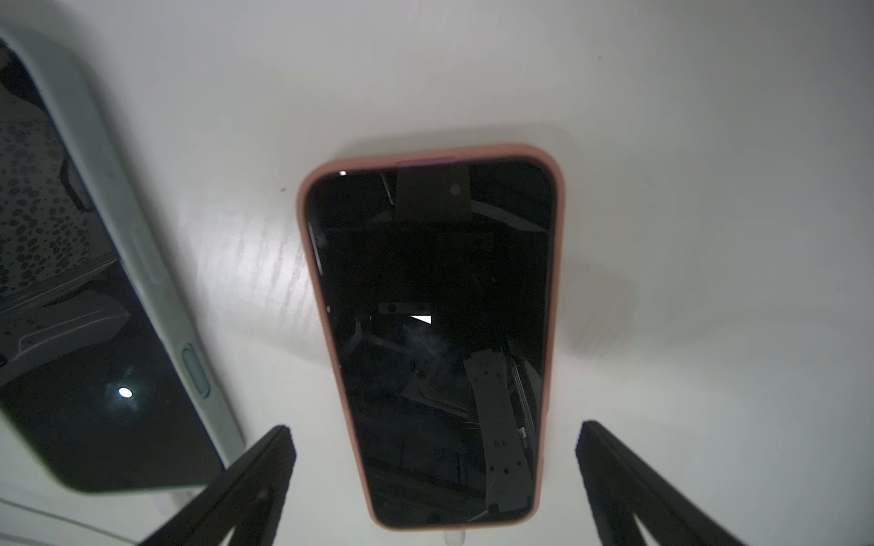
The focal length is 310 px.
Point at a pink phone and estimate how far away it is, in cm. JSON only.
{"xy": [432, 232], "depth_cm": 9.0}
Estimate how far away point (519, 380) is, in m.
0.107
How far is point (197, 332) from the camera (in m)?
0.109
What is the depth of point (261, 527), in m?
0.080
